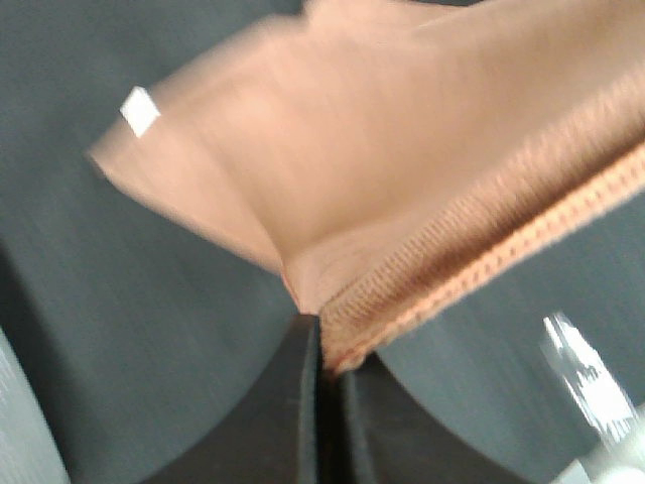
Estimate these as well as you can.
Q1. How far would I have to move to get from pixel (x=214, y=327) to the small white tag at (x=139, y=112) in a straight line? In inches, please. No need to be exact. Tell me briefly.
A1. I get 8 inches.

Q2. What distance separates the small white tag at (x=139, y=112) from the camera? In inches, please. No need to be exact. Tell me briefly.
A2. I'd estimate 18 inches.

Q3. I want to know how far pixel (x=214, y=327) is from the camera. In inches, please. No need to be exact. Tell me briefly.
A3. Approximately 16 inches.

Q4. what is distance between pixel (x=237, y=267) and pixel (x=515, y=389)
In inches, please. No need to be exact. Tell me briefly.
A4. About 10 inches apart.

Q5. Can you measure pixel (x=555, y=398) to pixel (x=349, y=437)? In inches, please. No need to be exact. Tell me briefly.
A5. I get 16 inches.

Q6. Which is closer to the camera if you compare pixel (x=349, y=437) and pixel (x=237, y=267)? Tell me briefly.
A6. Should be pixel (x=349, y=437).

